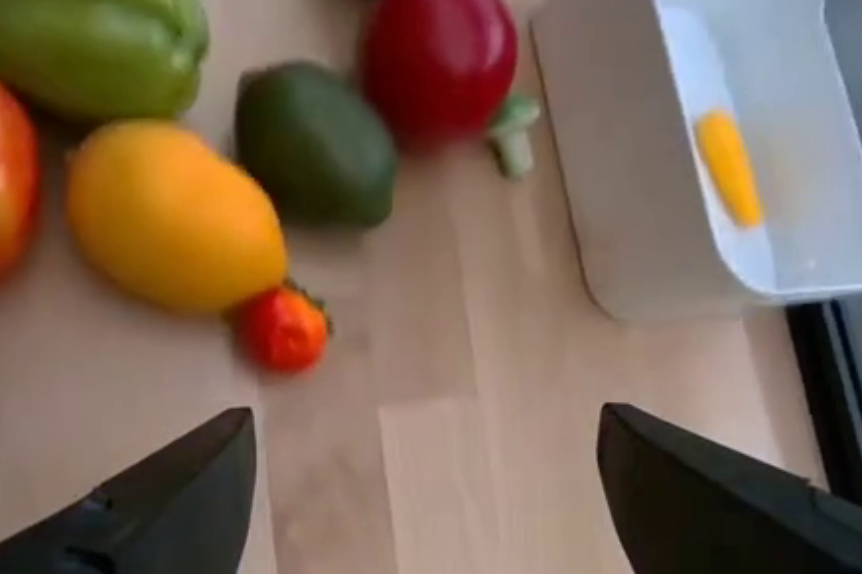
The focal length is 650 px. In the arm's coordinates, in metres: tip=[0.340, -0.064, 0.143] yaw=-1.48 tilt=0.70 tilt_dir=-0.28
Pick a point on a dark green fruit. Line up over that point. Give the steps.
Dark green fruit: pixel (310, 133)
Spot straight below the gripper: (272, 485)
Error right in the image ≈ 0.000 m
Error up in the image ≈ 0.121 m
Image right, in the arm's axes = (cos(yaw), sin(yaw)) = (cos(-1.48), sin(-1.48)) = (0.091, -0.996)
Image up, in the arm's axes = (-sin(yaw), cos(yaw)) = (0.996, 0.091)
Move = error right * image right + error up * image up = 0.000 * (0.091, -0.996) + 0.121 * (0.996, 0.091) = (0.121, 0.011) m
New position = tip + move = (0.340, -0.064) + (0.121, 0.011) = (0.461, -0.053) m
Distance to move = sqrt(0.121^2 + 0.011^2) = 0.121 m
Lined up already (within 0.02 m)? 0.121 >= 0.02, so no
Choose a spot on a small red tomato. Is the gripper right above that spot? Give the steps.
Small red tomato: pixel (442, 36)
Spot straight below the gripper: (272, 485)
Error right in the image ≈ 0.048 m
Error up in the image ≈ 0.167 m
Image right, in the arm's axes = (cos(yaw), sin(yaw)) = (cos(-1.48), sin(-1.48)) = (0.091, -0.996)
Image up, in the arm's axes = (-sin(yaw), cos(yaw)) = (0.996, 0.091)
Move = error right * image right + error up * image up = 0.048 * (0.091, -0.996) + 0.167 * (0.996, 0.091) = (0.171, -0.033) m
New position = tip + move = (0.340, -0.064) + (0.171, -0.033) = (0.511, -0.097) m
Distance to move = sqrt(0.171^2 + (-0.033)^2) = 0.174 m
Lined up (within 0.02 m)? 0.174 >= 0.02, so no
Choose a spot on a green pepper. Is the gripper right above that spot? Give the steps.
Green pepper: pixel (91, 42)
Spot straight below the gripper: (272, 485)
Error right in the image ≈ -0.073 m
Error up in the image ≈ 0.127 m
Image right, in the arm's axes = (cos(yaw), sin(yaw)) = (cos(-1.48), sin(-1.48)) = (0.091, -0.996)
Image up, in the arm's axes = (-sin(yaw), cos(yaw)) = (0.996, 0.091)
Move = error right * image right + error up * image up = -0.073 * (0.091, -0.996) + 0.127 * (0.996, 0.091) = (0.120, 0.084) m
New position = tip + move = (0.340, -0.064) + (0.120, 0.084) = (0.460, 0.020) m
Distance to move = sqrt(0.120^2 + 0.084^2) = 0.146 m
Lined up (within 0.02 m)? 0.146 >= 0.02, so no
